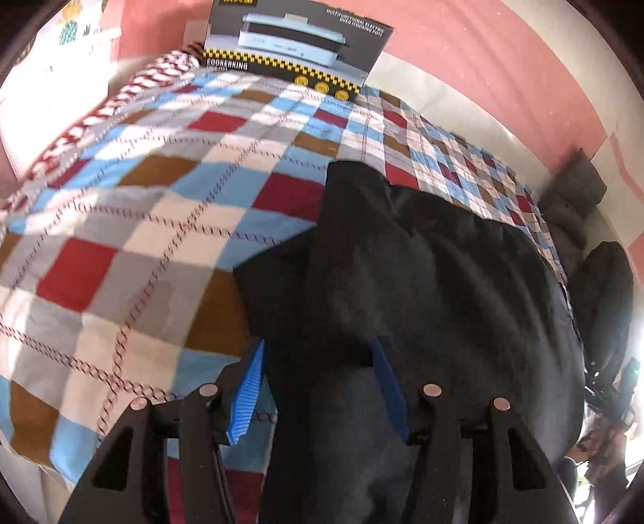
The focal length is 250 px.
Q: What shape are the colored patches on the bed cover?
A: They are mostly squares and rectangles.
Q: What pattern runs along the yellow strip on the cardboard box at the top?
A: Black and yellow checks
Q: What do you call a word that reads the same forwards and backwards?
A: A palindrome
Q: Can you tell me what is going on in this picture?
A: A gripper with two black fingers is held over a dark piece of fabric on a colorful bed, with a printed box at the far edge.
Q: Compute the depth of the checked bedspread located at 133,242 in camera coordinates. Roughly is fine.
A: 7 in
